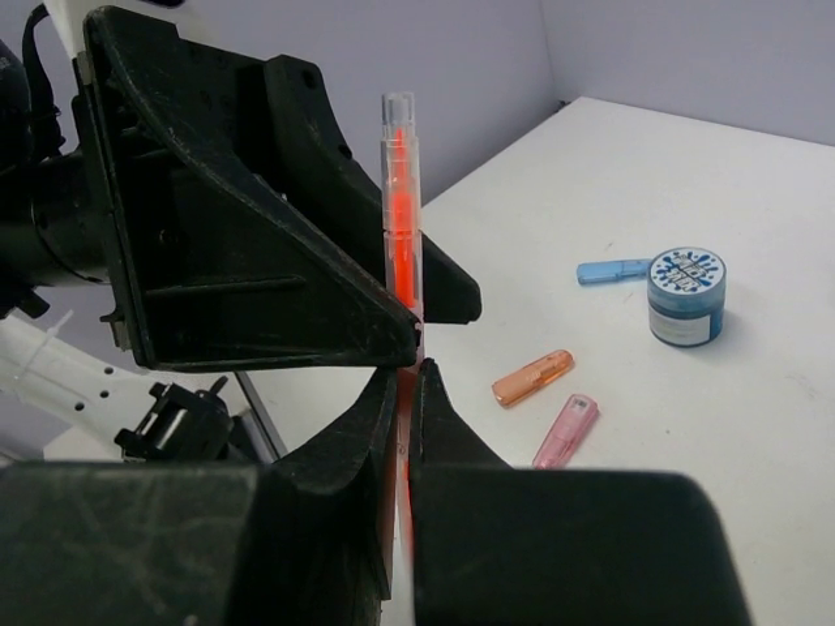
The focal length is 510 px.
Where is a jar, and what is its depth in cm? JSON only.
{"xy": [688, 295], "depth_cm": 43.0}
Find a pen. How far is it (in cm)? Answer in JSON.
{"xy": [402, 222], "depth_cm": 12.8}
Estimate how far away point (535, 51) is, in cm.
85.0
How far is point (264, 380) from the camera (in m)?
0.65
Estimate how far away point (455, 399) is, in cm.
52.3
